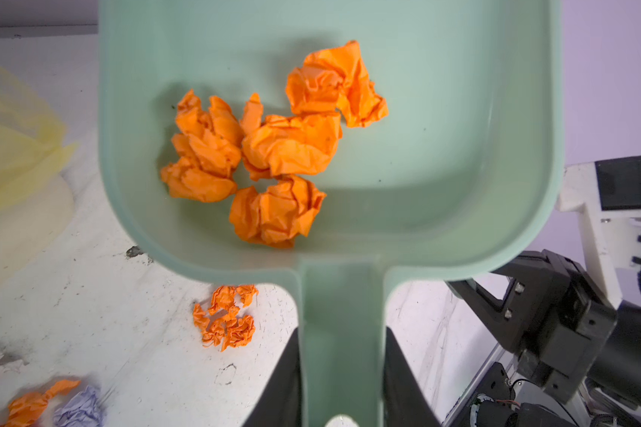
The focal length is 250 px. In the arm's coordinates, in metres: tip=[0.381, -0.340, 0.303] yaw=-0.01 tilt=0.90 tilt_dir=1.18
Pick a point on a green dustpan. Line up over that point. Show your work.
Green dustpan: at (441, 182)
Going straight down, the gripper lands at: (341, 345)
Offset right in the picture ≈ 0.031 m
Offset up in the picture ≈ 0.056 m
Picture right, in the arm's axes = (cos(yaw), sin(yaw)) = (cos(-0.01), sin(-0.01)) = (1.000, -0.010)
Picture up, in the arm's axes = (-sin(yaw), cos(yaw)) = (0.010, 1.000)
Move = offset right × picture right + offset up × picture up = 0.031 × (1.000, -0.010) + 0.056 × (0.010, 1.000) = (0.032, 0.056) m
Target = tip + move = (0.381, -0.340) + (0.032, 0.056) = (0.413, -0.284) m
Length of the move = √(0.032² + 0.056²) = 0.064 m
Already lined up (within 0.02 m)? 0.064 ≥ 0.02, so no
